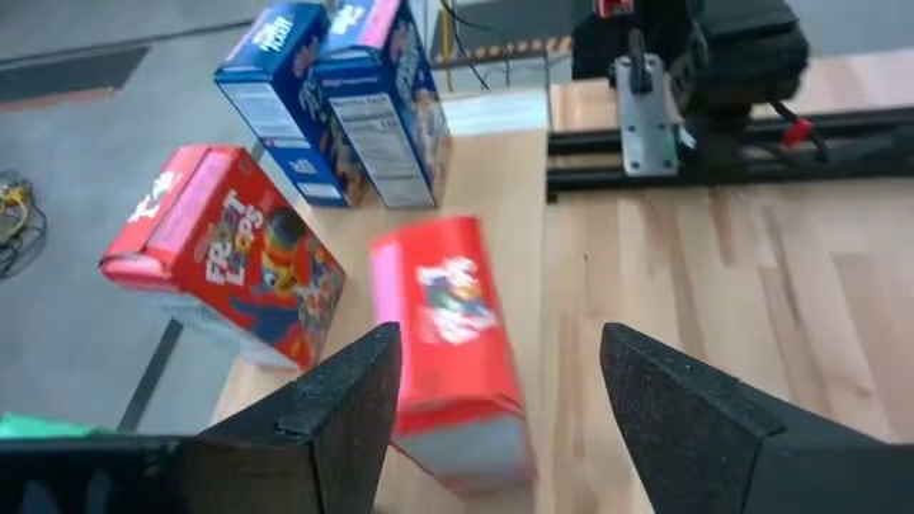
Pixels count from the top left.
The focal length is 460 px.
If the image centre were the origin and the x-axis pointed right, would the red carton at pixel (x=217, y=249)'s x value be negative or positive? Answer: negative
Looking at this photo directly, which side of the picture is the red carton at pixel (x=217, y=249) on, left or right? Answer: left
